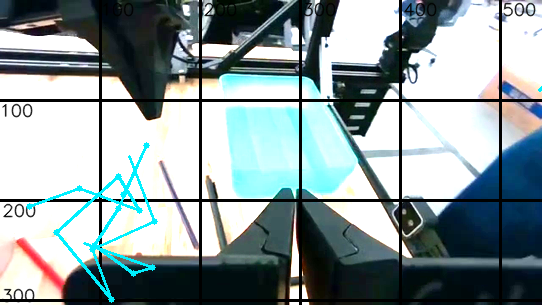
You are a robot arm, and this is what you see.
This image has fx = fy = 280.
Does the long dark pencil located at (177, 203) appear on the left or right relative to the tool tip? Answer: Left.
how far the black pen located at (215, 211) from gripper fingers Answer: 28.8 cm.
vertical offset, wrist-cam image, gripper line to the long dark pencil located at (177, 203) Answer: Down: 13.8 cm.
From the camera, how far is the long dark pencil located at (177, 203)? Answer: 38.1 cm.
